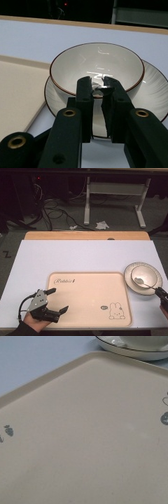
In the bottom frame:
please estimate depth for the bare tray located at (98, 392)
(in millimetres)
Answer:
Looks like 345 mm.
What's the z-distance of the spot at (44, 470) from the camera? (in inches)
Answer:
Close to 8.5 in.
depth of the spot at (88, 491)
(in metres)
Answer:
Estimated at 0.201 m.
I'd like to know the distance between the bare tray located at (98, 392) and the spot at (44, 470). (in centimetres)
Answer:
17.5 cm
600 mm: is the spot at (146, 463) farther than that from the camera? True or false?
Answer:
false
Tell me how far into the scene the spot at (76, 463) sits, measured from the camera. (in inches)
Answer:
Depth: 8.9 in.
